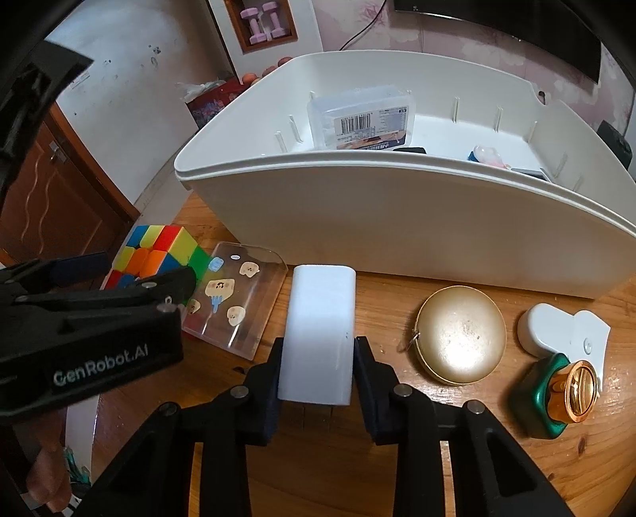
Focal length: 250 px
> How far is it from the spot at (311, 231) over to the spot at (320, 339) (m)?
0.051m.
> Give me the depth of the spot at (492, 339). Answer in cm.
10.0cm.
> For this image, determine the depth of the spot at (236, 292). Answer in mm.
123mm.
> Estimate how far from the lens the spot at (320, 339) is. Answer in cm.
8.9cm.
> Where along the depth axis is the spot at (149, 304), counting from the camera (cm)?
7.5cm.
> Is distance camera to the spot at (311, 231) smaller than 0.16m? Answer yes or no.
Yes.
